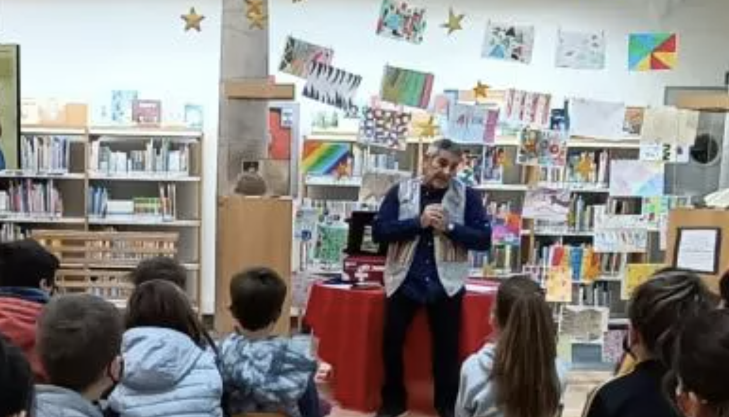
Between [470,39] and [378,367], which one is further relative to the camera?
[470,39]

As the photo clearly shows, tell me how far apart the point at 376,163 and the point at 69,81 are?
264 centimetres

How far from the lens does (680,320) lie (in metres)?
2.39

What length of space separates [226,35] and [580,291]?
12.5 feet

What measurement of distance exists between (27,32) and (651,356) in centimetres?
720

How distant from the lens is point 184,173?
334 inches

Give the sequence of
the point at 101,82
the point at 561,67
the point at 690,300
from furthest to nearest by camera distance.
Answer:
the point at 101,82
the point at 561,67
the point at 690,300

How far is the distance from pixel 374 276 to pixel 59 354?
150 inches

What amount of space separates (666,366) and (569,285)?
4.72 m

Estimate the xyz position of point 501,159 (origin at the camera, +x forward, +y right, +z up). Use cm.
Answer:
(853, 113, 40)

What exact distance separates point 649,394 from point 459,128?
13.3 ft

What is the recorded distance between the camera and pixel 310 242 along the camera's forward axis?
24.9 feet

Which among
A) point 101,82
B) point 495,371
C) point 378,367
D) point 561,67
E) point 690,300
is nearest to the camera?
point 690,300

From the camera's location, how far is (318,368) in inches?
142

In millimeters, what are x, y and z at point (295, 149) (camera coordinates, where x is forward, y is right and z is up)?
(7766, -514, 439)

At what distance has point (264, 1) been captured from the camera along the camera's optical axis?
6426 millimetres

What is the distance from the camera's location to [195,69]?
868 cm

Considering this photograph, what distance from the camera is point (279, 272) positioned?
5426 mm

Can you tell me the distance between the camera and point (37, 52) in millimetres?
8613

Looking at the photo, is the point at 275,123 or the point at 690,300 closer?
the point at 690,300

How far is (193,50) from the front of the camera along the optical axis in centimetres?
868

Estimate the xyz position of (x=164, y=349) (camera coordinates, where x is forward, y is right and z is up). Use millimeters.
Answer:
(2899, -568, -399)

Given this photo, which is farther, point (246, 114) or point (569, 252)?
point (569, 252)
